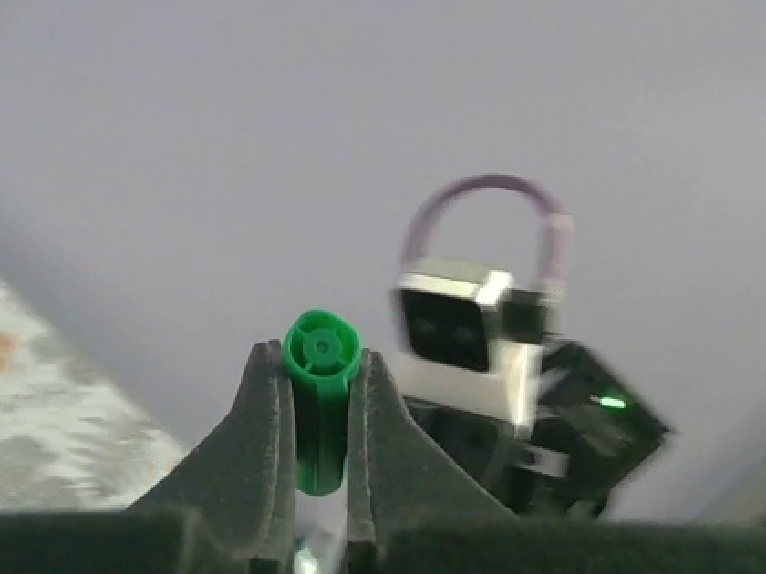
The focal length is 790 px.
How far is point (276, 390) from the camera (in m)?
0.116
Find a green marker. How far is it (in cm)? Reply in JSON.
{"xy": [323, 347], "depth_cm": 12.4}
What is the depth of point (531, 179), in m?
0.805
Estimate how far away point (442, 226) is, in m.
0.830
